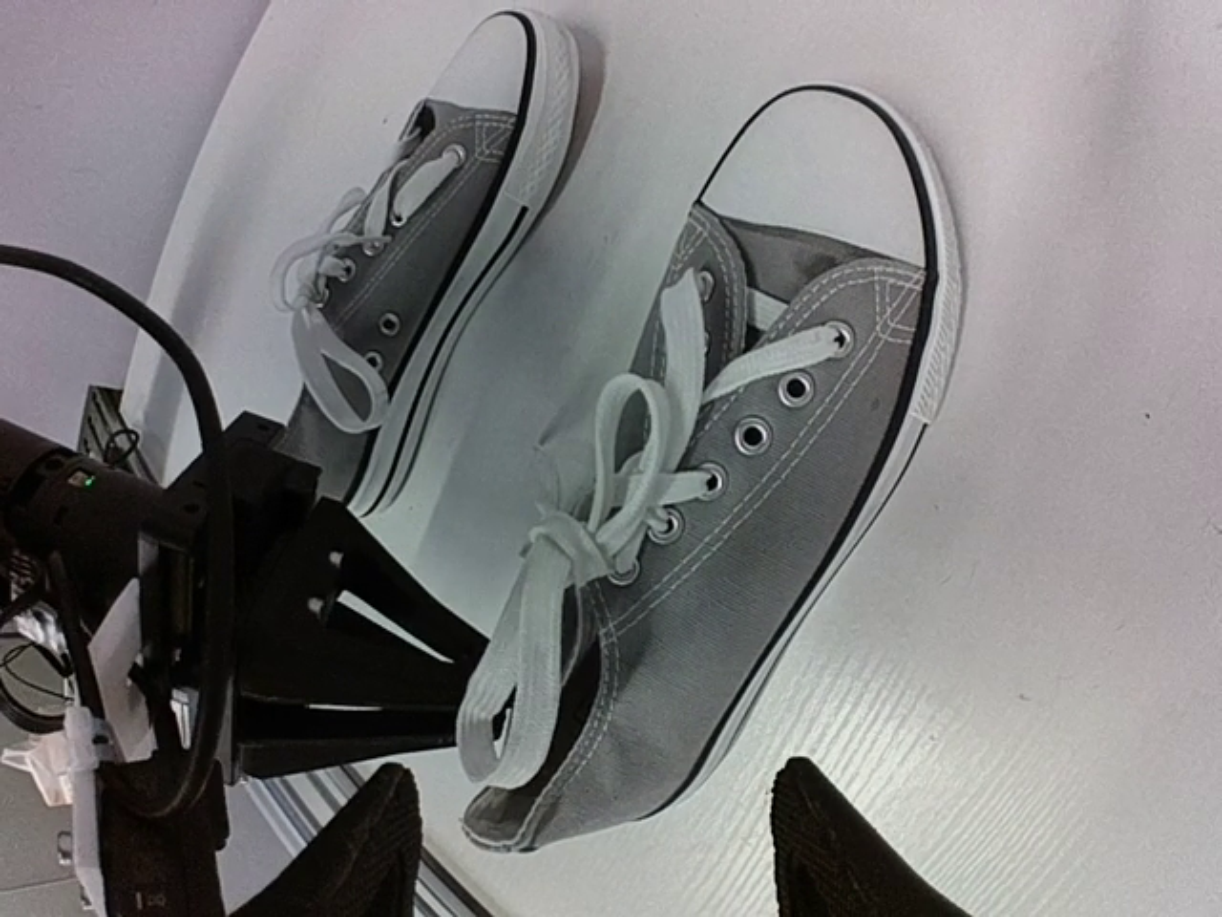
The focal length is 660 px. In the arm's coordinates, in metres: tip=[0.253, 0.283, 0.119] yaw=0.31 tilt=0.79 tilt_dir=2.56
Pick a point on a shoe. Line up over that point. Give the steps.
Shoe: at (778, 400)
Going straight down, the gripper lands at: (810, 659)
Error right in the image ≈ 0.004 m
Error up in the image ≈ 0.074 m
Image right, in the arm's axes = (cos(yaw), sin(yaw)) = (cos(0.31), sin(0.31)) = (0.952, 0.305)
Image up, in the arm's axes = (-sin(yaw), cos(yaw)) = (-0.305, 0.952)
Move = error right × image right + error up × image up = 0.004 × (0.952, 0.305) + 0.074 × (-0.305, 0.952) = (-0.019, 0.072) m
Goal = tip + move = (0.253, 0.283) + (-0.019, 0.072) = (0.234, 0.355) m
Distance to move = √((-0.019)² + 0.072²) = 0.074 m
Lined up before moving (within 0.02 m)? 0.074 ≥ 0.02, so no
